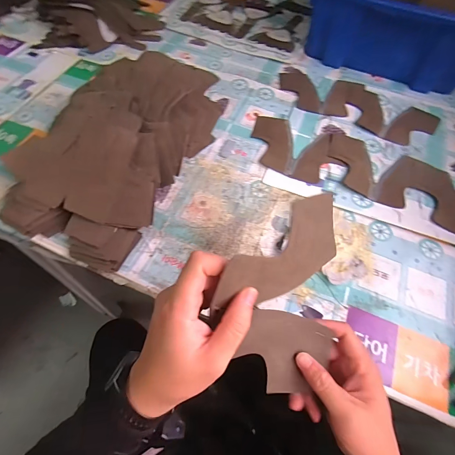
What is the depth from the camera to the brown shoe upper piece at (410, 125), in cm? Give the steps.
Edges: (394, 119), (432, 134)
True size across the line of sight ~ 8.9 cm
Size in the image = sqrt((432 - 394)**2 + (134 - 119)**2) = 41 px
Focal length ~ 300 px
Distance from the camera = focal length * true size / size in the image = 300 * 8.9 / 41 = 65.1 cm
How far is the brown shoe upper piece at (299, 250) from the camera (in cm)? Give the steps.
Edges: (209, 307), (332, 196)
True size across the line of sight ~ 15.3 cm
Size in the image = sqrt((332 - 209)**2 + (307 - 196)**2) = 166 px
Distance from the camera = focal length * true size / size in the image = 300 * 15.3 / 166 = 27.7 cm
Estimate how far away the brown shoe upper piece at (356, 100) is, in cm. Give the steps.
Edges: (325, 98), (383, 121)
True size across the line of sight ~ 14.2 cm
Size in the image = sqrt((383 - 325)**2 + (121 - 98)**2) = 62 px
Distance from the camera = focal length * true size / size in the image = 300 * 14.2 / 62 = 68.7 cm
